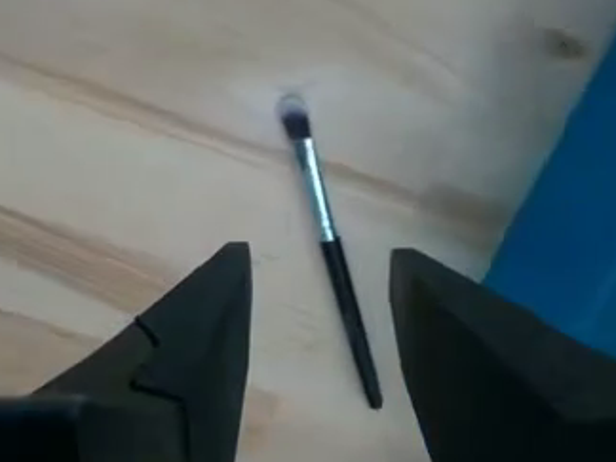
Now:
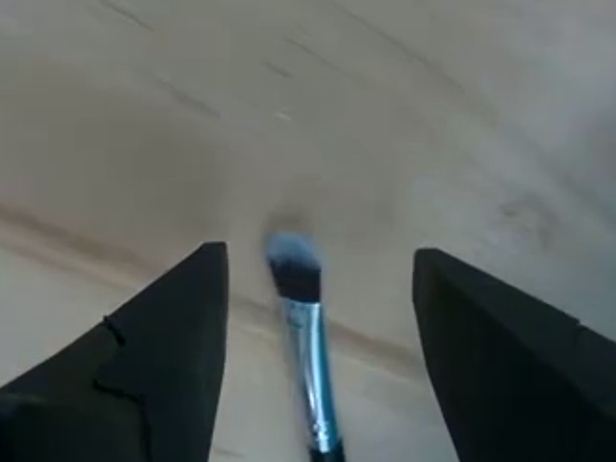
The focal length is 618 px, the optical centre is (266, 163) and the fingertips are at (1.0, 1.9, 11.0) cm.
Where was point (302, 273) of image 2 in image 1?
[299, 121]
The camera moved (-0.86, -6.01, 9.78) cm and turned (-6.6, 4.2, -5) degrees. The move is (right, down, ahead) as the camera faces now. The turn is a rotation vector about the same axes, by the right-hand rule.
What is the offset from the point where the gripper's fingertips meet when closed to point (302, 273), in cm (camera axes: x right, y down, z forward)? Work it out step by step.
In image 1: (299, 121)
Lens distortion: small
Without the rotation = (299, 121) rotated by (6.6, -4.2, 5) degrees = (261, 50)
Disparity in y = 50 − 273 = -223 px
Pixels from centre = 50 − 163 = -113 px
Depth = (focal length × move down − pixels from centre × move ahead) ÷ disparity = (618 × (-6.01) − (-113) × 9.78) ÷ (-223) = (-3714.18 − (-1105.14)) ÷ (-223) = -2609.04 ÷ (-223) = 11.7 cm
Right of the camera = (x − centre x) × depth ÷ focal length = (302 − 266) × 11.7 ÷ 618 = 0.7 cm
Down from the camera = (y − centre y) × depth ÷ focal length = (273 − 163) × 11.7 ÷ 618 = 2.1 cm
Offset = (right, down, depth) − fingertips = (0.7, 2.1, 11.7) − (1.0, 1.9, 11.0) = (-0.3, 0.2, 0.7) cm
Between the fingers? maybe
